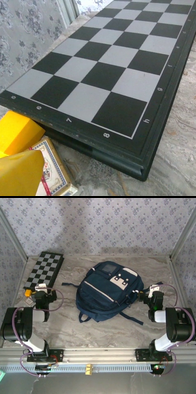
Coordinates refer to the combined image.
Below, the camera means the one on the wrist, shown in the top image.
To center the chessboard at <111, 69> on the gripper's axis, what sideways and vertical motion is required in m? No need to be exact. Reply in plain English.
The sideways and vertical offset from the gripper's axis to the chessboard at <111, 69> is 0.01 metres to the left and 0.02 metres up.

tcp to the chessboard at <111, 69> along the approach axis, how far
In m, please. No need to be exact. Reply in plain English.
The chessboard at <111, 69> lies ahead of the gripper tips, along the gripper axis, by 0.12 metres.

